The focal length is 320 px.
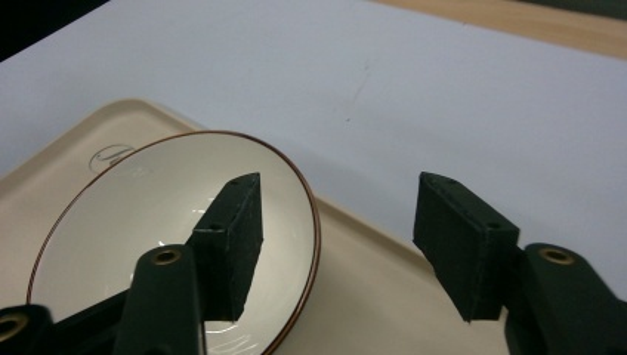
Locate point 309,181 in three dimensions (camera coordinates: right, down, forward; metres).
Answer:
(-0.002, 0.003, 0.211)

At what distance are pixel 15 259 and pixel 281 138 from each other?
18.7 cm

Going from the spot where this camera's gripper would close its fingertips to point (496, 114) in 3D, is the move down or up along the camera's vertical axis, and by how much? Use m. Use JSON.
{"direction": "up", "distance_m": 0.051}

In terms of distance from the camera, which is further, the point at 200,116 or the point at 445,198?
the point at 200,116

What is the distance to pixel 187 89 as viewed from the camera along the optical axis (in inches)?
11.11

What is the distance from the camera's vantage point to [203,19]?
349 mm

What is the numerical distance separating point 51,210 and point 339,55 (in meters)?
0.25

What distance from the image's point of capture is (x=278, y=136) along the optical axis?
0.24 metres

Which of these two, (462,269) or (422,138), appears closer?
(462,269)

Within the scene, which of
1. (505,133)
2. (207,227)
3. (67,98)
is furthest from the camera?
(67,98)

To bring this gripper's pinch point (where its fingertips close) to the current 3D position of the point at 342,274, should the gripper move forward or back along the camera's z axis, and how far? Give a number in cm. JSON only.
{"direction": "forward", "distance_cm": 6.0}

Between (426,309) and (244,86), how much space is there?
0.22m

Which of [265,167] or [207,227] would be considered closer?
[207,227]

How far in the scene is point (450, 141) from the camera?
217 millimetres

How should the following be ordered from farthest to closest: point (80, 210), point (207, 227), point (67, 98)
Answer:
1. point (67, 98)
2. point (80, 210)
3. point (207, 227)

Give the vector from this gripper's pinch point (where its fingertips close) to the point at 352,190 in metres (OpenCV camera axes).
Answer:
(0.016, 0.002, 0.091)

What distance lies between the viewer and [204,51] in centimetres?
31.4

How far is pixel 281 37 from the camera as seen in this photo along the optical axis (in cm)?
31.2

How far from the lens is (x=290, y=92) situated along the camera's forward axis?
0.865 ft

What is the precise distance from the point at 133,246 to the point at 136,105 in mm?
162

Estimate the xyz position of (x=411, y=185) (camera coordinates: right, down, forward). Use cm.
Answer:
(6.2, 0.5, 20.1)

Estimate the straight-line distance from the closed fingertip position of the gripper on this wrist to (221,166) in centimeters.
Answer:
6.7

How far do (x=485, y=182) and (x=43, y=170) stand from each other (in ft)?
1.03

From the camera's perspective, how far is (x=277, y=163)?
5.56 inches

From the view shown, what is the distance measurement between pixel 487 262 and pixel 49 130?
0.34 meters

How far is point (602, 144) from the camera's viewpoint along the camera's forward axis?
202 millimetres

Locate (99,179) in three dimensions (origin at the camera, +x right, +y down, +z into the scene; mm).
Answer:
(-96, 1, 144)
